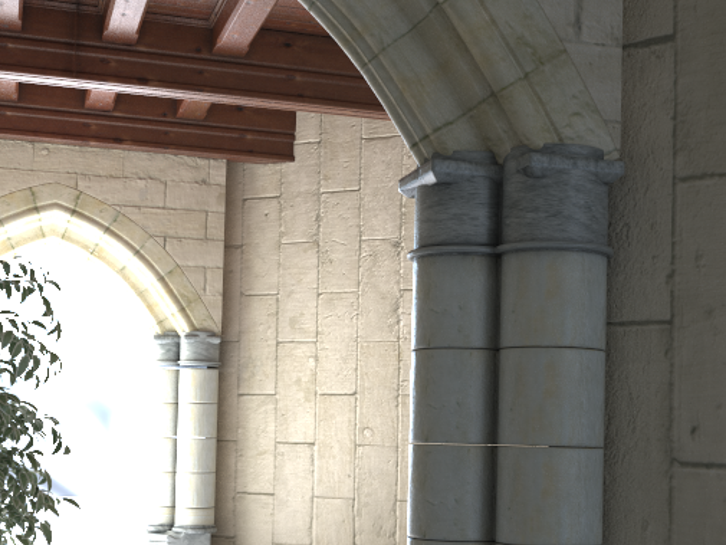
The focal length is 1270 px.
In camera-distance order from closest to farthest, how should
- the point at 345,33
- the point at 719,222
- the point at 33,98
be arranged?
the point at 719,222
the point at 345,33
the point at 33,98

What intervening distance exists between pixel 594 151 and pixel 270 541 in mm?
5949

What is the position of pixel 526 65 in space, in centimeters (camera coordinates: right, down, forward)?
(39, -48, 303)

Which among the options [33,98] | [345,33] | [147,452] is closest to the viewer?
[345,33]

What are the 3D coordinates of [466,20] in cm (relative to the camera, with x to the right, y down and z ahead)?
(24, -58, 300)

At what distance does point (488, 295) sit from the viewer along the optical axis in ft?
10.1

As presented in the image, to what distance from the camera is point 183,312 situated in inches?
337

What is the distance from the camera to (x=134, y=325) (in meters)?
10.3

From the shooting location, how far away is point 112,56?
701 centimetres

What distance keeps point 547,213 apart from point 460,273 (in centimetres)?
26

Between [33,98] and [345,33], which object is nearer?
[345,33]

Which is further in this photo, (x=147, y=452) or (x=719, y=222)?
(x=147, y=452)

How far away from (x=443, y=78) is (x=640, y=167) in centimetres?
52

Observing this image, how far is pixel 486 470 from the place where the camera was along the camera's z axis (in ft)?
9.93

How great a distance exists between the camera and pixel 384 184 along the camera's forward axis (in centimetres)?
839

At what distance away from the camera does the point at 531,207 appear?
3003 millimetres

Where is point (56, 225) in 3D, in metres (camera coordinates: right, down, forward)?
(-2.01, -0.30, 8.57)

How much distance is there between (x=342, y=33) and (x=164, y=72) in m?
4.09

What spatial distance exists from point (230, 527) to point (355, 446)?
1120mm

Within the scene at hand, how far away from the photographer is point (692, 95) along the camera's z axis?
3.02 meters

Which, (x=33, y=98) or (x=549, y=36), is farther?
(x=33, y=98)

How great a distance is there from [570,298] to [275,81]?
453 cm

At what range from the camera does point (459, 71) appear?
3.08 metres
